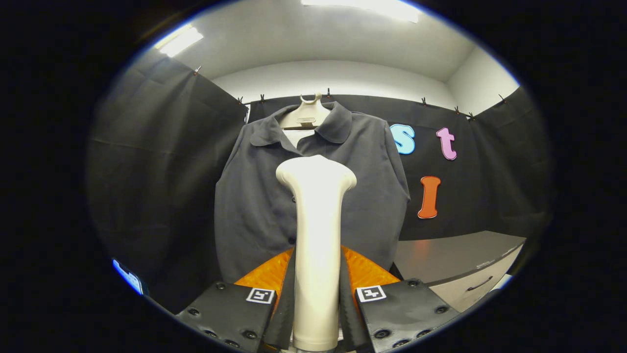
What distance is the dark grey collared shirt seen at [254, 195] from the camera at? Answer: That's 32.7 cm.
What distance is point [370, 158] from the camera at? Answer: That's 32.4 cm.
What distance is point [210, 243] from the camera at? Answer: That's 72.4 cm.
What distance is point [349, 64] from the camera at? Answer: That's 175.4 cm.
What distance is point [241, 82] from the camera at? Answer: That's 192.1 cm.
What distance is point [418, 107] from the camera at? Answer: That's 106.3 cm.
